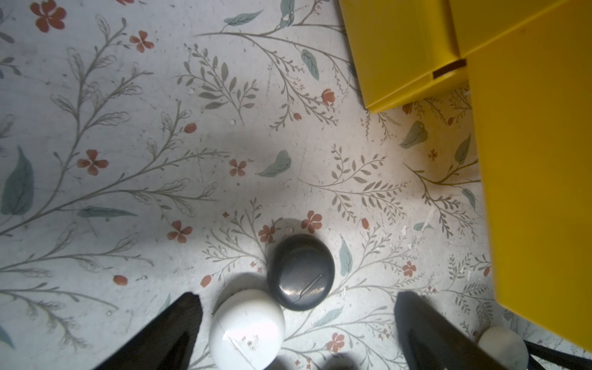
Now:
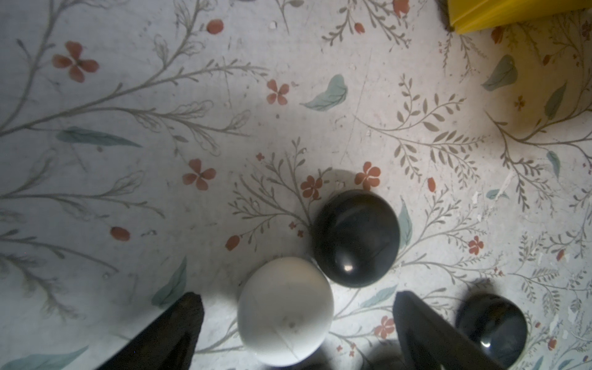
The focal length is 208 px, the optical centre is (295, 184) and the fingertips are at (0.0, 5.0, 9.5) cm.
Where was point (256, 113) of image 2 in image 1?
[222, 184]
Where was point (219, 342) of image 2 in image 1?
[197, 361]
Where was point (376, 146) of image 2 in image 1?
[317, 198]
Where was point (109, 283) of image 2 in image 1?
[111, 318]
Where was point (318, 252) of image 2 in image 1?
[271, 284]
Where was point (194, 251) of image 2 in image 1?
[176, 289]
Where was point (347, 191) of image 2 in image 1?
[295, 235]
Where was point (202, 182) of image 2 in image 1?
[182, 237]
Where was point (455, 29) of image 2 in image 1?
[371, 110]
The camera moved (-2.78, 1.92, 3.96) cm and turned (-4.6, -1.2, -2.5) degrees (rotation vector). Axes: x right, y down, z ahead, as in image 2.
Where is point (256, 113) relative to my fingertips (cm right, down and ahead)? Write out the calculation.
In image 1: (222, 184)
Lens distortion: small, but non-square pixels can throw off triangulation
Depth by eye ≈ 10.4 cm
Right of the camera ≈ -1.9 cm
Down from the camera ≈ -3.3 cm
From the fingertips = (right, down, depth) - fingertips = (-1.9, -3.3, 10.4) - (0.0, 5.0, 9.5) = (-1.9, -8.3, 0.9) cm
Between the fingers? no
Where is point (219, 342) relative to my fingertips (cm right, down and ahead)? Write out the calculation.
In image 1: (197, 361)
Lens distortion: small
With the camera's turn undone = (197, 361) rotated by (4.6, 1.2, 2.5) degrees = (201, 329)
Shift in x = 201 - 219 = -18 px
Pixels from centre = 201 - 295 = -94 px
Depth = (focal length · move right - pixels from centre · move ahead) / shift = (208 · (-2.78) - (-94) · 3.96) / (-18) = (-578.24 - (-372.24)) / (-18) = -206 / (-18) = 11.4 cm
Right of the camera ≈ -4.2 cm
Down from the camera ≈ 8.1 cm
From the fingertips = (right, down, depth) - fingertips = (-4.2, 8.1, 11.4) - (0.0, 5.0, 9.5) = (-4.2, 3.1, 1.9) cm
Between the fingers? no
